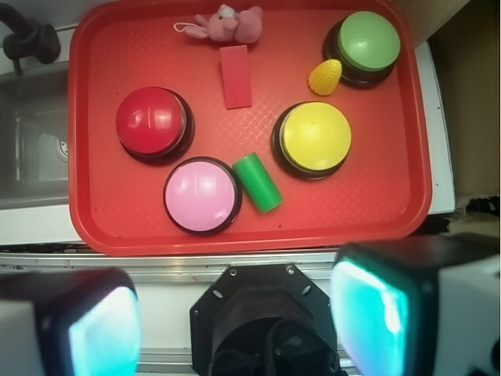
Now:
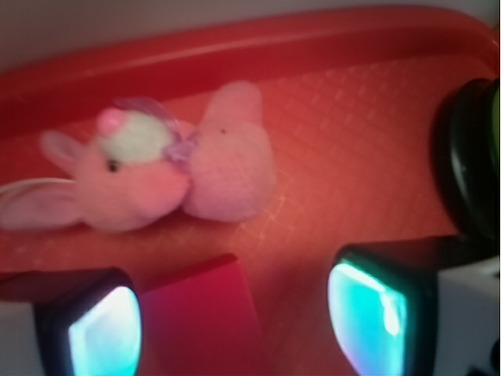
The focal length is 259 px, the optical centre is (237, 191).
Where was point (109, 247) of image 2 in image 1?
[209, 51]
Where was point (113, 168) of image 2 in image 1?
[220, 18]
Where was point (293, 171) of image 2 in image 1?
[271, 39]
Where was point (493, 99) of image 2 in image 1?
[345, 19]
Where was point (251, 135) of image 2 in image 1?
[256, 17]
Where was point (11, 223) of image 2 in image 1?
[187, 33]
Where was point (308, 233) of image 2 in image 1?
[271, 58]
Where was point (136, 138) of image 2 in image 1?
[227, 11]
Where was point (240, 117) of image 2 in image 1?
[254, 13]
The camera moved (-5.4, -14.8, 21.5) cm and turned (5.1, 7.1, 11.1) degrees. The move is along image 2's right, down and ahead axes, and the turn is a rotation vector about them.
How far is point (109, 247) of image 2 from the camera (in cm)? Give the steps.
In image 1: (209, 51)
Lens distortion: small
Corrected for the turn = (209, 51) rotated by (-5.1, -7.1, -11.1) degrees = (154, 87)
Parallax in y = 87 - 247 = -160 px
Pixels from centre = 87 - 191 = -104 px
Depth = (focal length * move down - pixels from centre * move ahead) / parallax = (259 * (-14.8) - (-104) * 21.5) / (-160) = (-3833.2 - (-2236)) / (-160) = -1597.2 / (-160) = 10.0 cm
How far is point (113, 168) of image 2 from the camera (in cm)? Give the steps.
In image 1: (220, 18)
Lens distortion: too large to triangulate
Depth: about 6.7 cm
